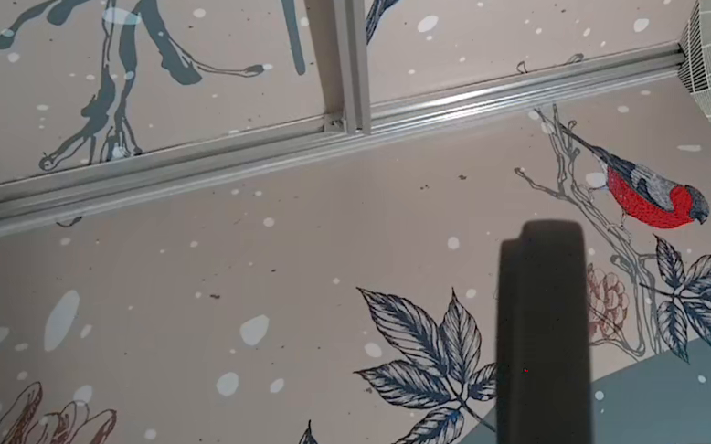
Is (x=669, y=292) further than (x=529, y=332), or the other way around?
(x=669, y=292)

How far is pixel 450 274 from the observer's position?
773 millimetres

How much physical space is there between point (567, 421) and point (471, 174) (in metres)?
0.788

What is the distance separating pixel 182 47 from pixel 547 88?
486 millimetres

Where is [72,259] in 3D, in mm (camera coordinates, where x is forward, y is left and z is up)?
(835, 307, -40)

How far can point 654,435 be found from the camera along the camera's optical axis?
2.137ft

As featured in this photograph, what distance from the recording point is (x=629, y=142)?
848 mm

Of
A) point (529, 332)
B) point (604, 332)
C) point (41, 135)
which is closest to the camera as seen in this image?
point (529, 332)

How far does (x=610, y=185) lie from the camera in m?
0.813

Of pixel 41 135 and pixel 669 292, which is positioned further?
pixel 41 135

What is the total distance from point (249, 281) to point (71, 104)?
0.253 metres

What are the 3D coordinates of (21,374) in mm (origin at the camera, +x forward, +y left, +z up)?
(778, 332, -150)

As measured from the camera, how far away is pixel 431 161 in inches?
33.79

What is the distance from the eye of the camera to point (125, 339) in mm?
782

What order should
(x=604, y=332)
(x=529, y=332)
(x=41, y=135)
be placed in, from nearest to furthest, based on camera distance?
1. (x=529, y=332)
2. (x=604, y=332)
3. (x=41, y=135)

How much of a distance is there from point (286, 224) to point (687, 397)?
53.5 centimetres

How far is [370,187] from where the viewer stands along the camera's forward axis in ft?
2.777

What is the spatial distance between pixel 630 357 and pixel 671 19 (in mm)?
508

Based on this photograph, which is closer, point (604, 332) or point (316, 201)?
point (604, 332)

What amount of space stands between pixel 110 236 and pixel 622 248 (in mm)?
631

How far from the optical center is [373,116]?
868 millimetres

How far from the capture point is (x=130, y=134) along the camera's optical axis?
82.9 cm

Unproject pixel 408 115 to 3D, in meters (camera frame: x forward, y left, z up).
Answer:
(0.876, -0.079, 0.139)
